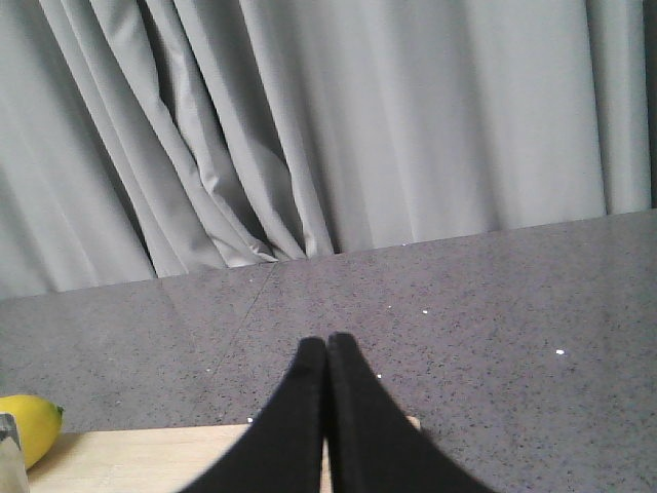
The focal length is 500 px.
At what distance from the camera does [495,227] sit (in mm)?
659

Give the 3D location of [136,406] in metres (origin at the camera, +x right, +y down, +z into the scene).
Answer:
(-0.194, 0.168, 0.500)

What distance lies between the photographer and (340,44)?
617mm

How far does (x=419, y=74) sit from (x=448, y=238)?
21.1cm

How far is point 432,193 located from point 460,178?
0.04 metres

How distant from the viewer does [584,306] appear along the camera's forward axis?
0.47m

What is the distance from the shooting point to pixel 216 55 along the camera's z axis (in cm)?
59.2

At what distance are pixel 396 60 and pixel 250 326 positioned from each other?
349mm

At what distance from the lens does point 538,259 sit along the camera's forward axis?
1.846 ft

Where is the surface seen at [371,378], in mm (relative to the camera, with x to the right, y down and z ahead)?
(7, 26, 93)

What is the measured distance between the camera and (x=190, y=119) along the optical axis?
62.7 centimetres

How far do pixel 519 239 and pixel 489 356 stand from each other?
0.718 feet

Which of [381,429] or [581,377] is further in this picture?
[581,377]

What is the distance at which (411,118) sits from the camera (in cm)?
60.5

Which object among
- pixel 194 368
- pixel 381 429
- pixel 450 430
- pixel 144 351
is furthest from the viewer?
pixel 144 351

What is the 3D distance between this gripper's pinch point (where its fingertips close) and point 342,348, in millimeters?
15

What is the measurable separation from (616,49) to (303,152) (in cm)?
36.7

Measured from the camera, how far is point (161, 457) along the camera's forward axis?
401 mm

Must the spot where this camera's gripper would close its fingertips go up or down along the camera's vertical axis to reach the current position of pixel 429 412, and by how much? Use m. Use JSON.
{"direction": "down", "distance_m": 0.108}

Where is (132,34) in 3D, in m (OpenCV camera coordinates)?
(-0.240, -0.242, 0.610)

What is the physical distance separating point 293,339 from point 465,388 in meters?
0.20

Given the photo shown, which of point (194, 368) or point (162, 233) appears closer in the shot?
point (194, 368)

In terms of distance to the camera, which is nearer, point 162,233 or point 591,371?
point 591,371

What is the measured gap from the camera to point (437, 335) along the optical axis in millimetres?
483

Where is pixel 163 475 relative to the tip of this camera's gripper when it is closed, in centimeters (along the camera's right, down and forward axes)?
(-12.8, 14.9, 26.7)

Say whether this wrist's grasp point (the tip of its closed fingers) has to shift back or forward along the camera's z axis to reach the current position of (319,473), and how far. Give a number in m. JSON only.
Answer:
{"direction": "back", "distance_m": 0.050}

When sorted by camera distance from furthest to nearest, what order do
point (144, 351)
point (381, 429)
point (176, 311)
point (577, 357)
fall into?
point (176, 311), point (144, 351), point (577, 357), point (381, 429)
